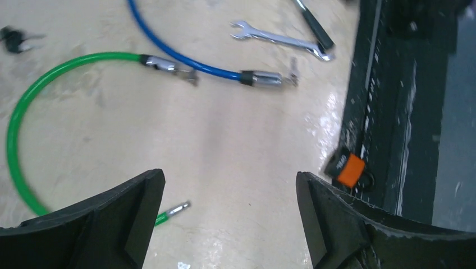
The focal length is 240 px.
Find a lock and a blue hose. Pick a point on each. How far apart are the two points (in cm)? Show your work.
Lock: pixel (344, 169), depth ≈ 33.6 cm
Blue hose: pixel (225, 74), depth ≈ 36.5 cm
Offset in the image plane ≈ 21.9 cm
Depth offset = 36.5 - 33.6 = 2.9 cm
Distance = √(offset in the image plane² + depth offset²) = √(21.9² + 2.9²) = 22.1 cm
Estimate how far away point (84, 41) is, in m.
0.390
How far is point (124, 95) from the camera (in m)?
0.374
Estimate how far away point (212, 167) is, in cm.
35.4
